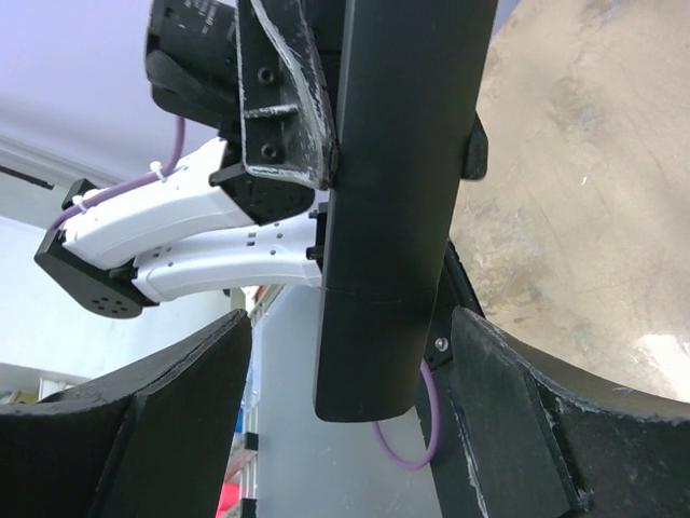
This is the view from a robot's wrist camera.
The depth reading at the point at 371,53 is 4.1 inches.
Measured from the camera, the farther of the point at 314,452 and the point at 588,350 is the point at 314,452.
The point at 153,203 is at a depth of 13.5 inches.
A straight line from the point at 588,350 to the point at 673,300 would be 2.6 inches long.
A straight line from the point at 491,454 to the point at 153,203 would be 12.7 inches long.
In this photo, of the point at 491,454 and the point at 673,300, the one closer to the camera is the point at 491,454.
